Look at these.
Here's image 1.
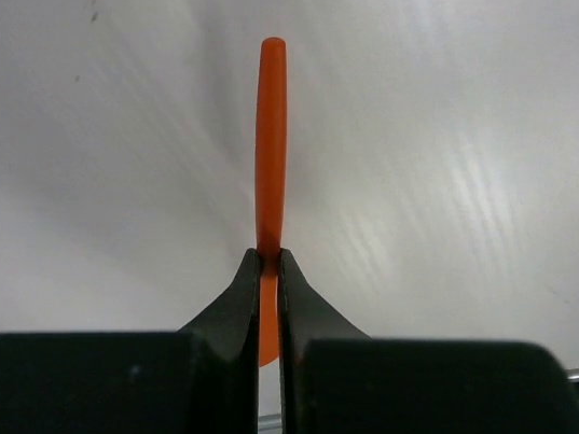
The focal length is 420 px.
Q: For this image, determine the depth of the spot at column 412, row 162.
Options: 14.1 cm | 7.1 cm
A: 14.1 cm
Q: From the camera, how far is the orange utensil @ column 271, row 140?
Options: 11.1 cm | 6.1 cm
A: 11.1 cm
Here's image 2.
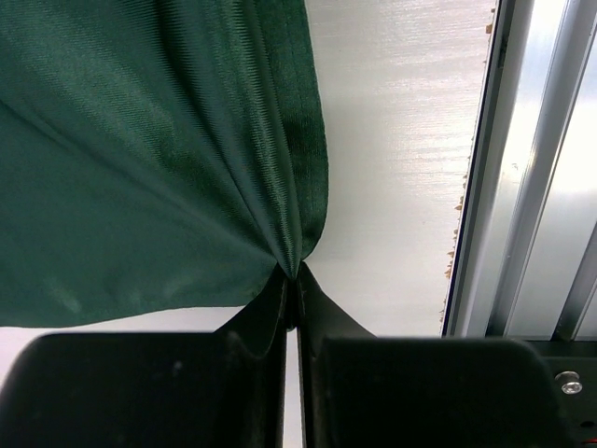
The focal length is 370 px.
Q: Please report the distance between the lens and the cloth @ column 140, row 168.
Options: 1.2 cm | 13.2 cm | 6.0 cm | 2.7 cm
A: 13.2 cm
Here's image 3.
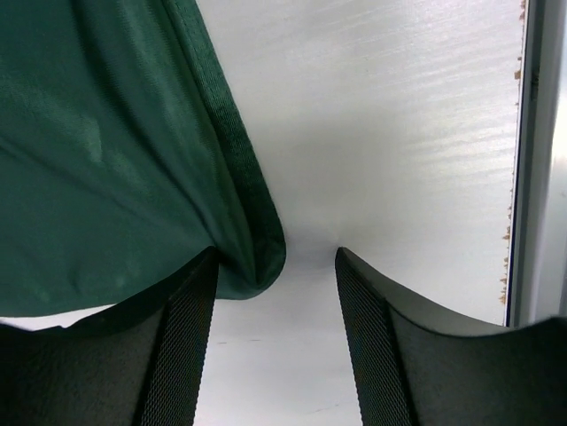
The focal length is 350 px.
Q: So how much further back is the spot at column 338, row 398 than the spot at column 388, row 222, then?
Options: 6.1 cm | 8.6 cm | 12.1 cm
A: 6.1 cm
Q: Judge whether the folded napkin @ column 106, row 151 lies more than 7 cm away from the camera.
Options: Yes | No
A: Yes
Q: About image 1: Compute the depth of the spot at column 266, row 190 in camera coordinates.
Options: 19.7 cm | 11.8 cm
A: 11.8 cm
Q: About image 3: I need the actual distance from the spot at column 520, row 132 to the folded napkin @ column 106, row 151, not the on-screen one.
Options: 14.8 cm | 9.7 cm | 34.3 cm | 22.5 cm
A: 14.8 cm
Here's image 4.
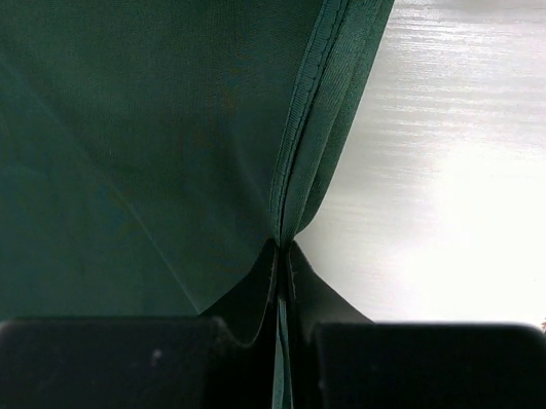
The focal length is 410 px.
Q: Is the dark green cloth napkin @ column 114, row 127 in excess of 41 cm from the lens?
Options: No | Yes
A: No
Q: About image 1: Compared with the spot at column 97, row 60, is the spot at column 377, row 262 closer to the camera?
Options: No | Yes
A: No
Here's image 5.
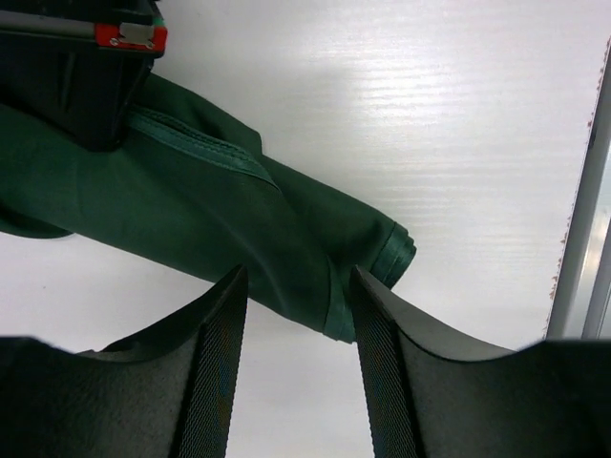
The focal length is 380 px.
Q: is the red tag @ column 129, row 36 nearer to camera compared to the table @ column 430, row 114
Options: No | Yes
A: Yes
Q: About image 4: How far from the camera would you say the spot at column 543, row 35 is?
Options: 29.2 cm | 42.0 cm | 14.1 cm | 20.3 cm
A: 14.1 cm
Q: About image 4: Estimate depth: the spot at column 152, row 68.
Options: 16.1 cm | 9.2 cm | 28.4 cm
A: 16.1 cm
